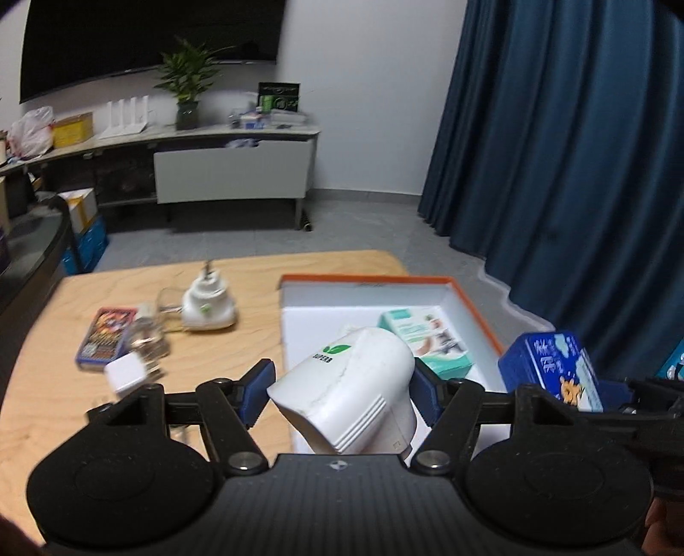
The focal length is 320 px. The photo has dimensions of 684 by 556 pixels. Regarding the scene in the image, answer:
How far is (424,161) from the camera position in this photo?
1747 millimetres

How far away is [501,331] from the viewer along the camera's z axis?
1.051 meters

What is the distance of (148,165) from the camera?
1.067 meters

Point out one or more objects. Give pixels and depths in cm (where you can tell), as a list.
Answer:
- teal carton (423, 338): 34.1 cm
- blue box (556, 368): 15.7 cm
- wooden table (128, 295): 37.2 cm
- orange-rimmed white box (368, 280): 40.1 cm
- white plug-in vaporiser (207, 306): 32.3 cm
- clear refill bottle (148, 340)

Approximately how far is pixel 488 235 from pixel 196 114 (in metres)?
1.432

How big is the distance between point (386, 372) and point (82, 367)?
13.19 inches

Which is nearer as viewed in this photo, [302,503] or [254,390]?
[302,503]

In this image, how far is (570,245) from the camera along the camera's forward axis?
3.096 feet

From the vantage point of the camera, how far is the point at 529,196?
1.091 metres

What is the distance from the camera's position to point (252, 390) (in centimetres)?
11.1

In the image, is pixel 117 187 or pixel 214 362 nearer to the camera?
pixel 214 362

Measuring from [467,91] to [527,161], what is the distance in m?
0.507

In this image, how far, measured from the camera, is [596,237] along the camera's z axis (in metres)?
0.823

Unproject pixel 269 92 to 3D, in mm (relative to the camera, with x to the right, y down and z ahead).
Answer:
(-331, -920, 1238)

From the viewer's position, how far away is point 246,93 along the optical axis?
1.274m

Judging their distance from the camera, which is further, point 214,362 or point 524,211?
point 524,211

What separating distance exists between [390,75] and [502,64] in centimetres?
58.7

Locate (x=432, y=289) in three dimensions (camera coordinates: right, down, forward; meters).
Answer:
(0.126, -0.004, 0.427)
